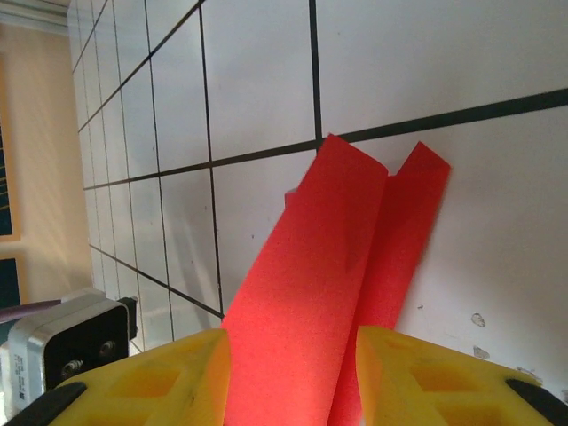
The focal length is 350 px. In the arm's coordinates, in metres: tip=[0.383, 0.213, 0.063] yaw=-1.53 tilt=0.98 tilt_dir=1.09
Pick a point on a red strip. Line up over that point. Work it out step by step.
Red strip: pixel (328, 266)
Spot straight below the gripper: (387, 313)
Offset right in the picture ≈ -0.006 m
Offset up in the picture ≈ 0.018 m
Picture right, in the arm's axes = (cos(yaw), sin(yaw)) = (cos(-1.53), sin(-1.53)) = (0.041, -0.999)
Picture up, in the arm's axes = (-sin(yaw), cos(yaw)) = (0.999, 0.041)
Move = offset right × picture right + offset up × picture up = -0.006 × (0.041, -0.999) + 0.018 × (0.999, 0.041) = (0.018, 0.007) m
Goal = tip + move = (0.383, 0.213) + (0.018, 0.007) = (0.401, 0.220) m
Length of the move = √(0.018² + 0.007²) = 0.019 m
Lined up before moving (within 0.02 m)? 0.019 < 0.02, so yes
